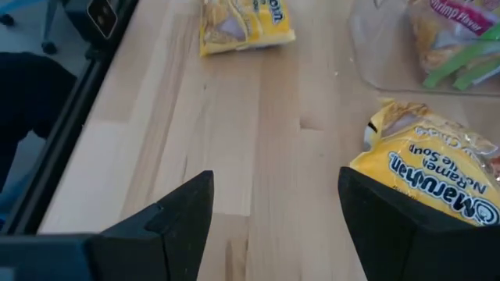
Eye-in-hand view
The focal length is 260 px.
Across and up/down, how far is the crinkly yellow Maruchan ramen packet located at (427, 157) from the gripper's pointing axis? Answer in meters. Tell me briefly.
You'd move 0.133m to the right and 0.028m down.
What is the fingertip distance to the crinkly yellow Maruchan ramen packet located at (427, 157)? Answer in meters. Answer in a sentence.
From the fingertips, the distance to the crinkly yellow Maruchan ramen packet located at (427, 157) comes to 0.163m.
